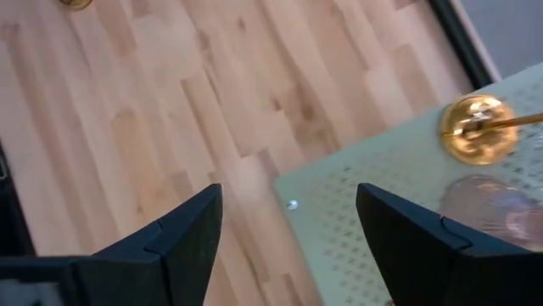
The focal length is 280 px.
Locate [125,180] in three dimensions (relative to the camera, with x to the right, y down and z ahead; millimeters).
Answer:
(-230, 47, 437)

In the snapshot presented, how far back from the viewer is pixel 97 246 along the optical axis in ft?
1.416

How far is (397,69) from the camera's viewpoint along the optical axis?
42.0 centimetres

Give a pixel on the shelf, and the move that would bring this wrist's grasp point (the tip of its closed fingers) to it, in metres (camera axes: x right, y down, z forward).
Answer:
(339, 200), offset (0.056, 0.028, 0.156)

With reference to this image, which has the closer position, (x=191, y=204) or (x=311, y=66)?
(x=191, y=204)

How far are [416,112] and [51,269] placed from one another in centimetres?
45.9

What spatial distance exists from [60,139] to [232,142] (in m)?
0.287

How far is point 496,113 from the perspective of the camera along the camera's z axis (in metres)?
0.245

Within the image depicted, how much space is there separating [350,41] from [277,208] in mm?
281

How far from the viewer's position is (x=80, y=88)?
0.454 m

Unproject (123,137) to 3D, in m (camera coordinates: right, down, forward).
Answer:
(-0.236, -0.022, 0.443)

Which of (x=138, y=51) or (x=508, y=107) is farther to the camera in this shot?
(x=138, y=51)

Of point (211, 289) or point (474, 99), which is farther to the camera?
point (211, 289)

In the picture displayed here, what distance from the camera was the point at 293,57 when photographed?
17.07 inches

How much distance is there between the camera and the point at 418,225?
0.072m

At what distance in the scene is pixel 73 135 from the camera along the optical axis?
0.449 m

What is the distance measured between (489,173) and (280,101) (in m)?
0.275

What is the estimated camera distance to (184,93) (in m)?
0.442
